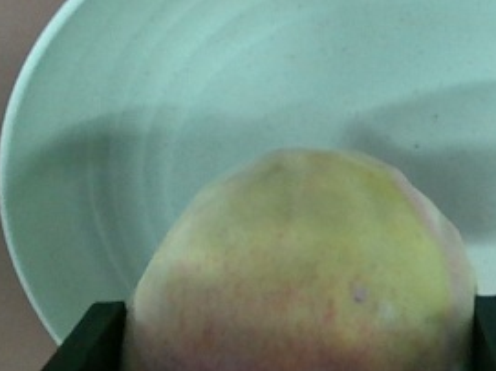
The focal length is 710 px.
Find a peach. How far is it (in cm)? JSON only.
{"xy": [299, 331], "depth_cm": 12.8}
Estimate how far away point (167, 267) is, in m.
0.14
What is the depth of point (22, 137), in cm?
18.3
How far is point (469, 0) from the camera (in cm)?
16.7
